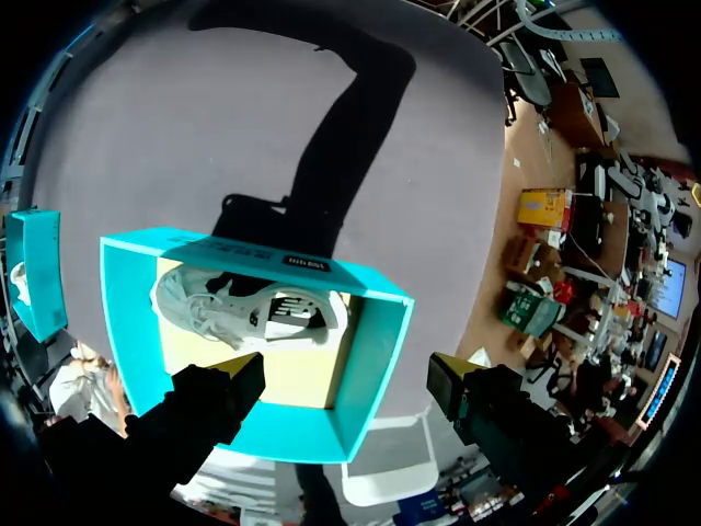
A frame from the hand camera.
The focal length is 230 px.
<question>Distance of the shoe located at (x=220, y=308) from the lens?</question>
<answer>0.234 m.</answer>
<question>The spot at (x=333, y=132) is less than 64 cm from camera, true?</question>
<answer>Yes.</answer>
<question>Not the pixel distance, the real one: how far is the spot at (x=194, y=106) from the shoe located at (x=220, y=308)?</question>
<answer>0.330 m.</answer>
